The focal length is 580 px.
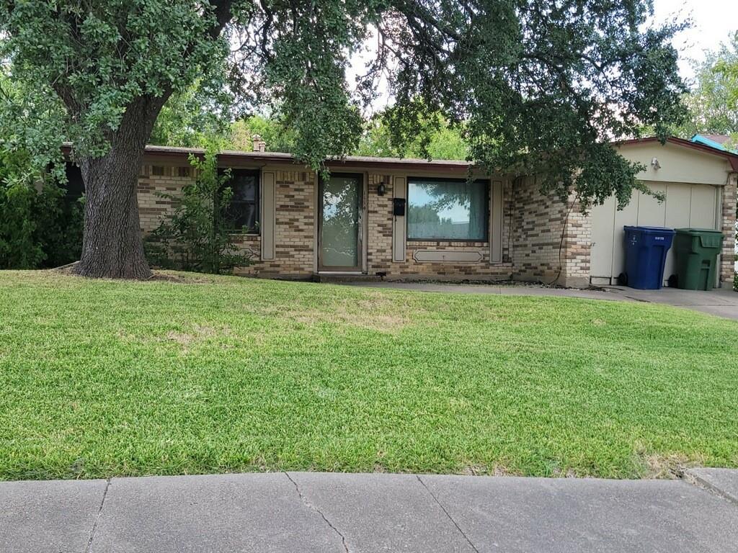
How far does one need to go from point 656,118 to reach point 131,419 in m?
8.35

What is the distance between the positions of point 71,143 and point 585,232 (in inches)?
392

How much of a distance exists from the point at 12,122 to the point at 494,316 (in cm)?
581

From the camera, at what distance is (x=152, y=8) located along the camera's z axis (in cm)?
505

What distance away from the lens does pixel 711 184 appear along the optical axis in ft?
43.2

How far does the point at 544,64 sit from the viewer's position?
962 cm

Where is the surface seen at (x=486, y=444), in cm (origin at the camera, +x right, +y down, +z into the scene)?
(74, 106, 362)

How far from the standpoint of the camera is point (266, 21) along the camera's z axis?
977cm

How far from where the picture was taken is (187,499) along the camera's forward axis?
2.81 metres

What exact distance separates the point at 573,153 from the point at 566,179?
51cm

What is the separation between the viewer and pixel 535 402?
4469mm

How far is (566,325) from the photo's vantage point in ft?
24.3

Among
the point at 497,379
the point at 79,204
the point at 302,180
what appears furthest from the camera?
the point at 302,180

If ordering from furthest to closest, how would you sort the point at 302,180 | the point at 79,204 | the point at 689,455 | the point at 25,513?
the point at 302,180
the point at 79,204
the point at 689,455
the point at 25,513

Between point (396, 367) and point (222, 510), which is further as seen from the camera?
point (396, 367)

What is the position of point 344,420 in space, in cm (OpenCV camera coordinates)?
(-17, 97, 388)

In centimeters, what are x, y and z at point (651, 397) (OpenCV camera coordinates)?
(232, 99, 475)

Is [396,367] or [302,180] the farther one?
[302,180]

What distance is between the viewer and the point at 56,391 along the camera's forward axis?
4.07m

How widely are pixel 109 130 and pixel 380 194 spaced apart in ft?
22.9

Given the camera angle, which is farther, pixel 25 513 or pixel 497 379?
pixel 497 379

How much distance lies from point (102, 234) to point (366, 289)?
159 inches

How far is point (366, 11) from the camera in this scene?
23.2 feet
